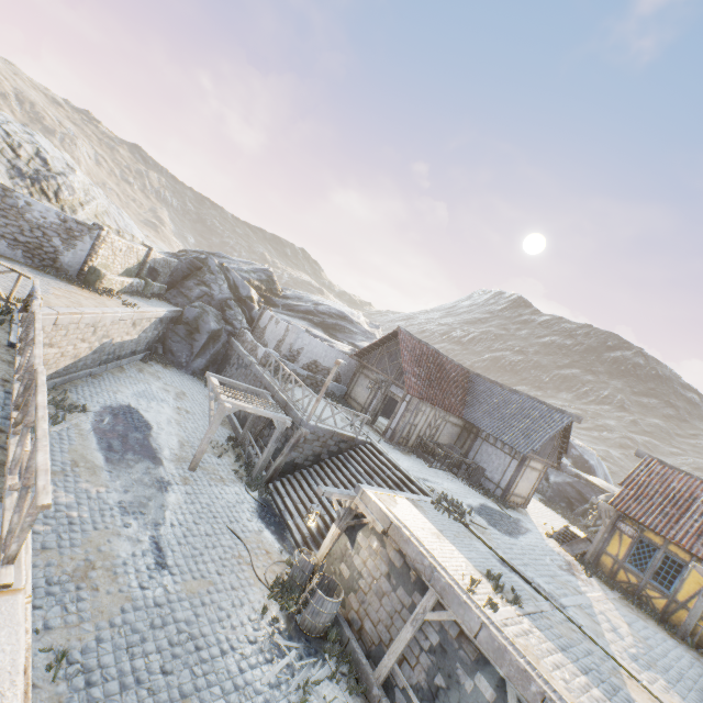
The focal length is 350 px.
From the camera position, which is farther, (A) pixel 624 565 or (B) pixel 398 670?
(A) pixel 624 565

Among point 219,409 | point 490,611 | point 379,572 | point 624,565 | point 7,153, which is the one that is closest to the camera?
point 490,611

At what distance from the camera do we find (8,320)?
10.0m

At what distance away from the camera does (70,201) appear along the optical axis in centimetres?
2320

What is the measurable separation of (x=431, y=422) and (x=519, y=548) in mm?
7925

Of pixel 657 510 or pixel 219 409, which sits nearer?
pixel 219 409

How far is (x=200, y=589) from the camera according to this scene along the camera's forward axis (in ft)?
29.2

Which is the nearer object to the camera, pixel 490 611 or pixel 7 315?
pixel 490 611

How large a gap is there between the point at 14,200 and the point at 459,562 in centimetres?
2297

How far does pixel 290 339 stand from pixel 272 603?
14522 mm

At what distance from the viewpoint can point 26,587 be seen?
3898mm

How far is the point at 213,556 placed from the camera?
33.2 feet

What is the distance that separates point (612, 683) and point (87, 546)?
12529mm

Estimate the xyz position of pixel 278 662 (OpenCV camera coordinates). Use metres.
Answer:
(-1.69, 7.18, 8.11)

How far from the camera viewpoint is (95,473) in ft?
35.6

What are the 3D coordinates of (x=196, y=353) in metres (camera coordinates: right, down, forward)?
(-10.92, 0.12, 24.69)

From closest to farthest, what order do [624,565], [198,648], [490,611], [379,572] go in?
1. [198,648]
2. [490,611]
3. [379,572]
4. [624,565]

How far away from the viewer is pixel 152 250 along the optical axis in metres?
24.1

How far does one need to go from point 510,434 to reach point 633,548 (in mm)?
6717

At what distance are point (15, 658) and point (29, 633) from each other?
1.29 feet

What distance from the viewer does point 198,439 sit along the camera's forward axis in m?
16.1

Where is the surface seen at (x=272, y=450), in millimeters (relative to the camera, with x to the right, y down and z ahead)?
(-3386, 4286, 15156)

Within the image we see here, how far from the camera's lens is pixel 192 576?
9156 mm
